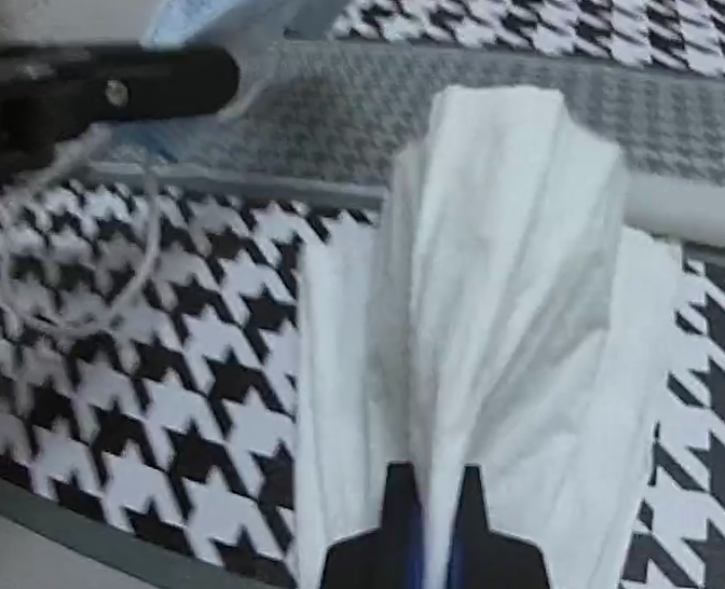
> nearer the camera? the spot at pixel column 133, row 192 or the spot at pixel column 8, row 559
The spot at pixel column 8, row 559 is nearer.
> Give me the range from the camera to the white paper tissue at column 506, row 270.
119 millimetres.
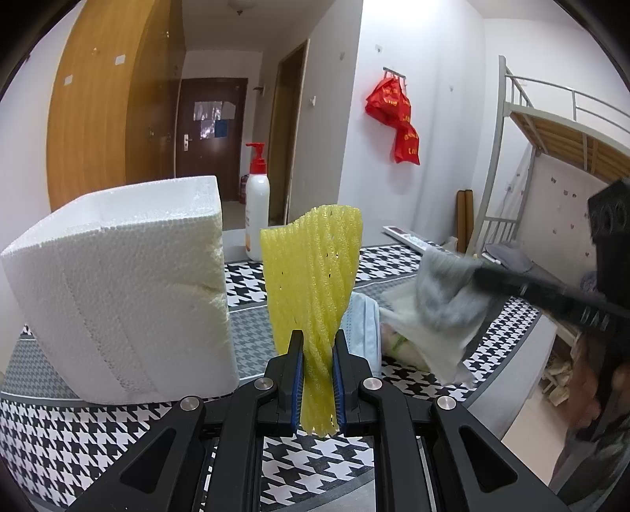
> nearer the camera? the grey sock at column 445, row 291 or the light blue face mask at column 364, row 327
The grey sock is nearer.
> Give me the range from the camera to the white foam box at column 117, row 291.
105 millimetres.
